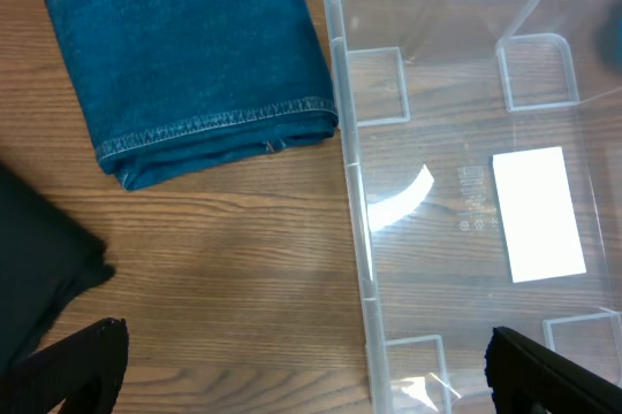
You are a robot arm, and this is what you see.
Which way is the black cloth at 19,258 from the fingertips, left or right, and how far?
It comes to 233 mm left.

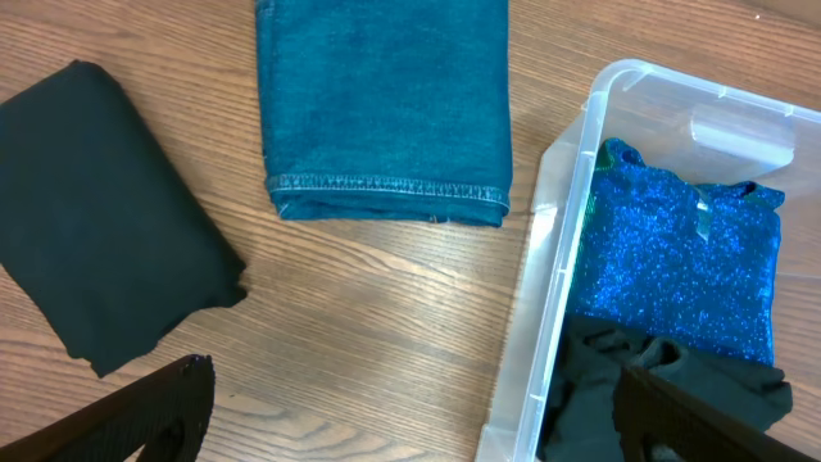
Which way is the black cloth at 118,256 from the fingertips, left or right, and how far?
It comes to 235 mm left.

